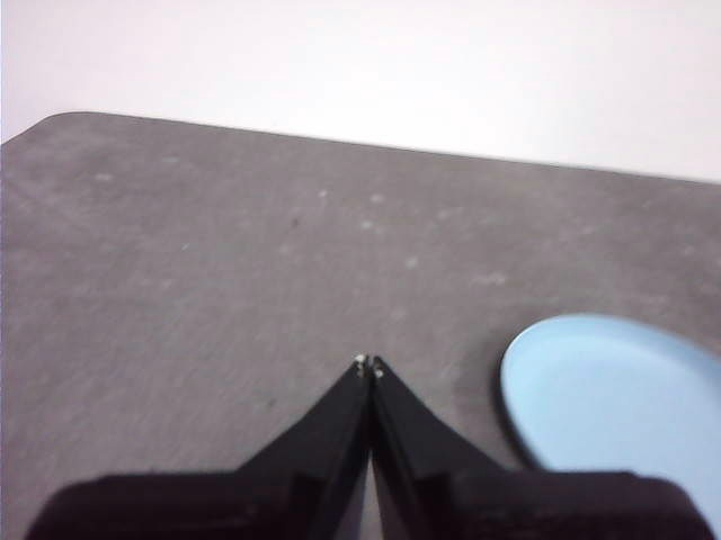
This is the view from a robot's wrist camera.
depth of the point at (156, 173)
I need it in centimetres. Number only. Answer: 58.7
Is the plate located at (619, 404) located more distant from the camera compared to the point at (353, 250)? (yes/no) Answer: no
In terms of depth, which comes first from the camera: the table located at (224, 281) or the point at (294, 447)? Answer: point at (294, 447)
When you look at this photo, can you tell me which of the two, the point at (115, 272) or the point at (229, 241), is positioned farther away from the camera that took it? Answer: point at (229, 241)
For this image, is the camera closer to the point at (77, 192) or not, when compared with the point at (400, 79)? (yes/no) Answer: yes
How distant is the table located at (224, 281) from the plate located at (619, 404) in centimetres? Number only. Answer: 31.9
